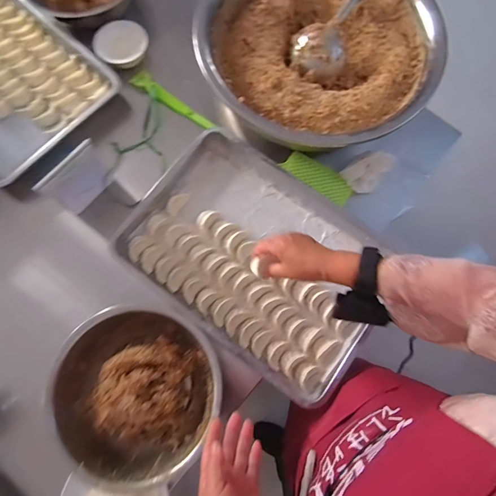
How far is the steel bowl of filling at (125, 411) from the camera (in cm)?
60.1
